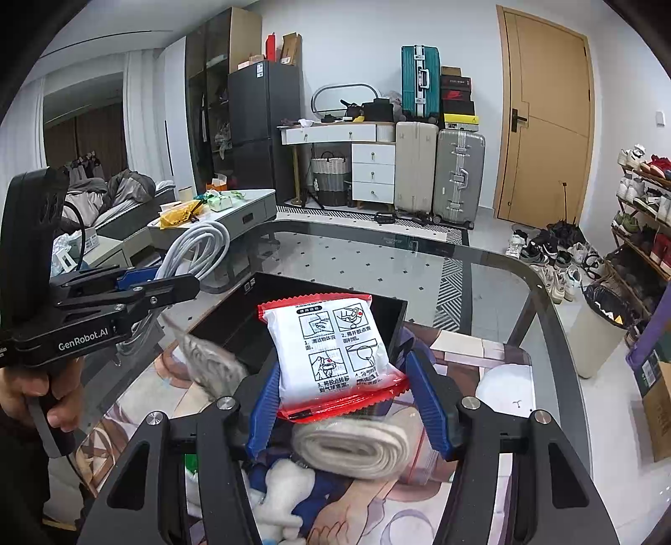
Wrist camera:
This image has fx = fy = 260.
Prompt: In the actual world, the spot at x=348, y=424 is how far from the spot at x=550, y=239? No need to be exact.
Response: Approx. 202 centimeters

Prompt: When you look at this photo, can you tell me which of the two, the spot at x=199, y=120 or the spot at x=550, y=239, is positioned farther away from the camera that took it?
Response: The spot at x=199, y=120

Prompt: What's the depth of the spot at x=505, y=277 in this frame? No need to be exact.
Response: Approx. 44 centimeters

